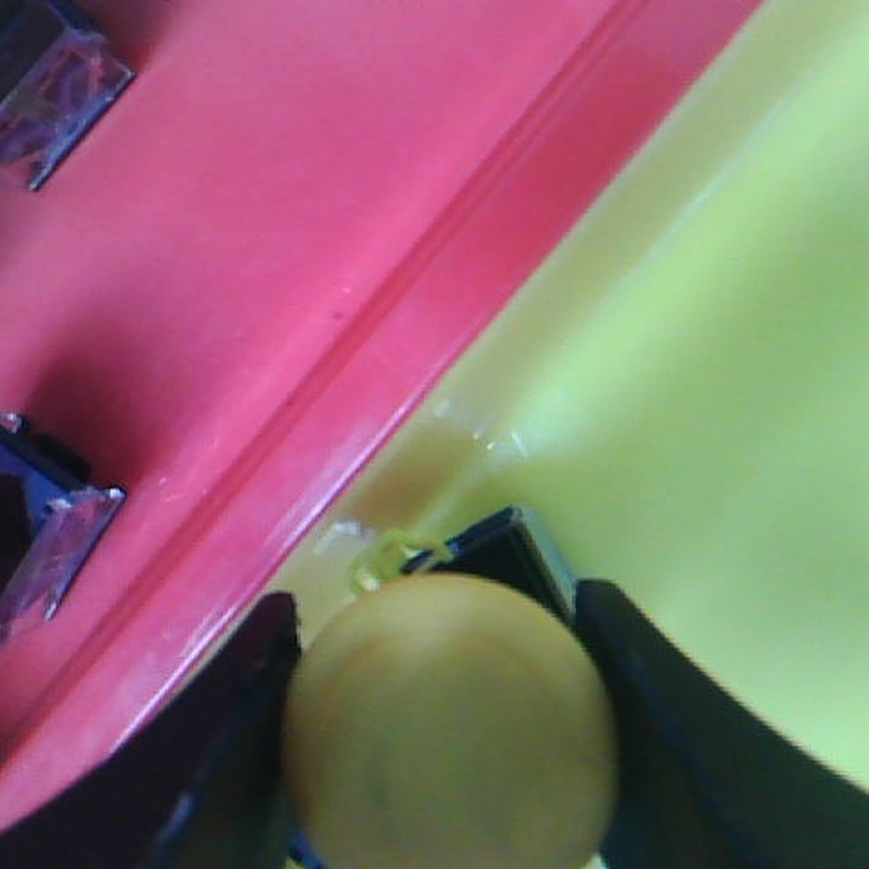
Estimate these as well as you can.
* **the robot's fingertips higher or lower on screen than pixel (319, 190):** Lower.
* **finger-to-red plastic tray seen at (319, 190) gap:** 96 mm.
